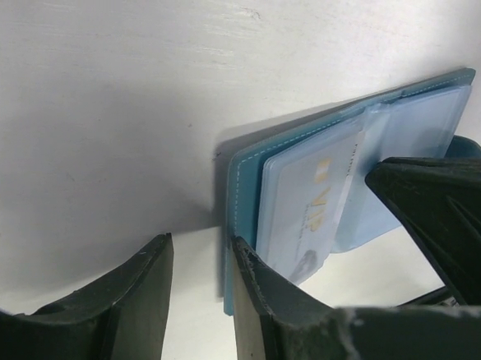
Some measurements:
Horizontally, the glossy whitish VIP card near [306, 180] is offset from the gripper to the right.
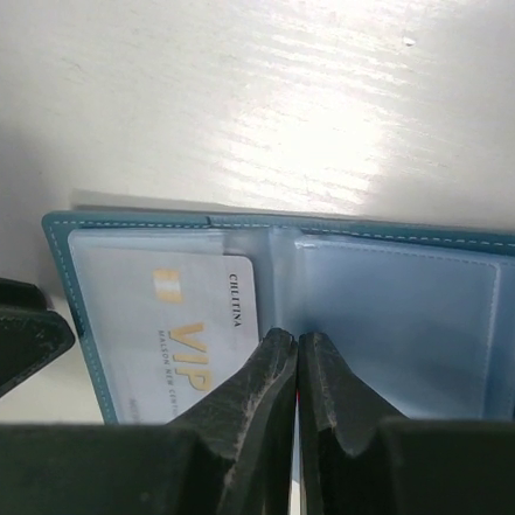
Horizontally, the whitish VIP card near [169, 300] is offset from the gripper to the left.
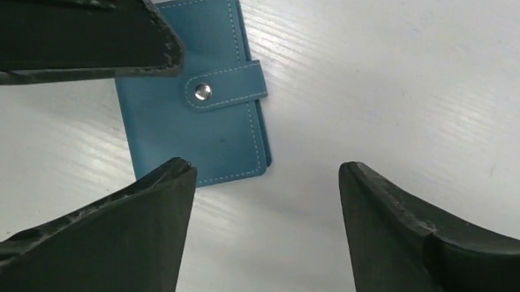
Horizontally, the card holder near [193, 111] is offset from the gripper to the left.
